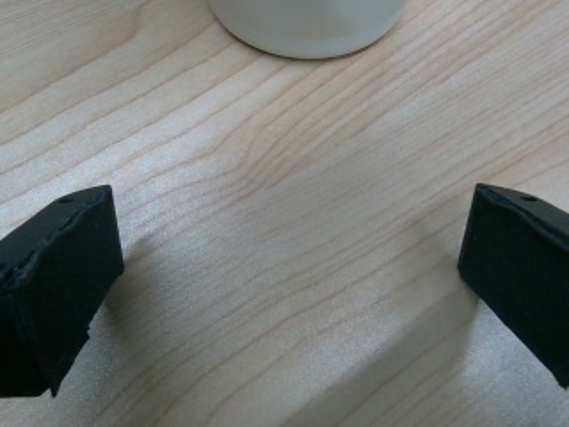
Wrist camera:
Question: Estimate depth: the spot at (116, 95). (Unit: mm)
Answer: I'd estimate 118 mm.

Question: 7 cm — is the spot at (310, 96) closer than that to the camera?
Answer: No.

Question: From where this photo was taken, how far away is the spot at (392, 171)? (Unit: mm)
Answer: I'd say 113 mm.

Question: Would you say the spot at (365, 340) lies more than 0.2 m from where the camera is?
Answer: No.

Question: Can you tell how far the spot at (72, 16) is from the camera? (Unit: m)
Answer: Looks like 0.128 m.

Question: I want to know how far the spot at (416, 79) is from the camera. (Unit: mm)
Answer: That's 127 mm.

